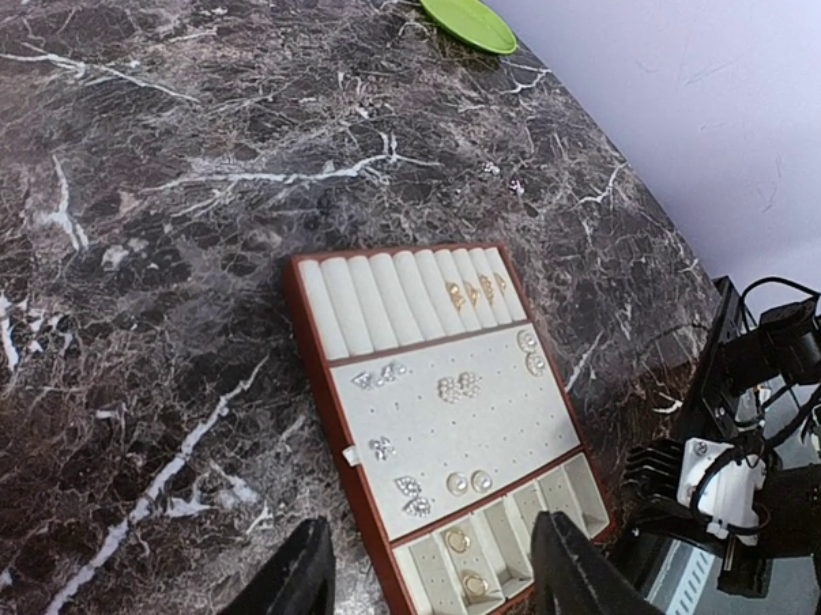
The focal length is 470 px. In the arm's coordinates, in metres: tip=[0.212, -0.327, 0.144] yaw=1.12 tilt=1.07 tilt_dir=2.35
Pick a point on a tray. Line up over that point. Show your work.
Tray: at (311, 369)
Going straight down, the gripper lands at: (285, 539)
Offset right in the image ≈ 0.003 m
Offset up in the image ≈ 0.085 m
Image right, in the arm's axes = (cos(yaw), sin(yaw)) = (cos(1.12), sin(1.12)) = (0.436, 0.900)
Image up, in the arm's axes = (-sin(yaw), cos(yaw)) = (-0.900, 0.436)
Move = offset right × image right + offset up × image up = 0.003 × (0.436, 0.900) + 0.085 × (-0.900, 0.436) = (-0.075, 0.040) m
Goal = tip + move = (0.212, -0.327) + (-0.075, 0.040) = (0.137, -0.287) m
Length of the move = √((-0.075)² + 0.040²) = 0.085 m
Lined up before moving (within 0.02 m)? 0.085 ≥ 0.02, so no
